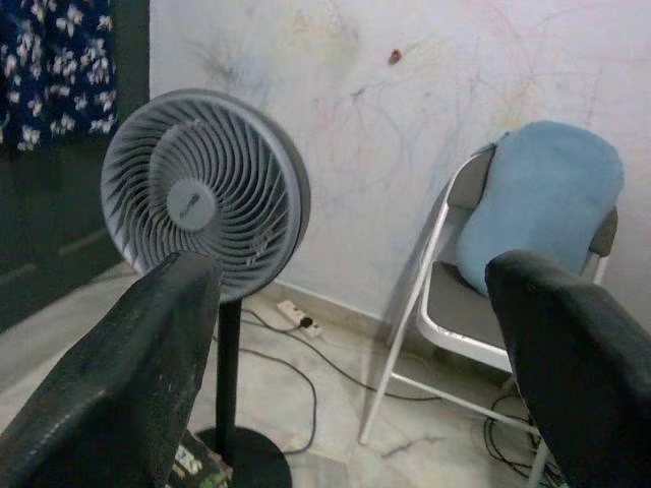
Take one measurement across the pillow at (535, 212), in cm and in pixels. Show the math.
Physical size ≈ 24.8 cm
Endpoints: (485, 191), (592, 236)
Size in pixels = √((592 − 485)² + (236 − 191)²) = 116 px
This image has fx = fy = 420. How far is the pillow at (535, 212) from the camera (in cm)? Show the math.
Depth = focal length × physical size / size in pixels = 420 × 24.8 / 116 = 89.8 cm
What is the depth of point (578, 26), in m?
0.897
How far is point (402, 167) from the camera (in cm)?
111.1
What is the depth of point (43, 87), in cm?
82.9
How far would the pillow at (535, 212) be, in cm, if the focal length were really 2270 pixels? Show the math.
Depth = focal length × physical size / size in pixels = 2270 × 24.8 / 116 = 485.3 cm
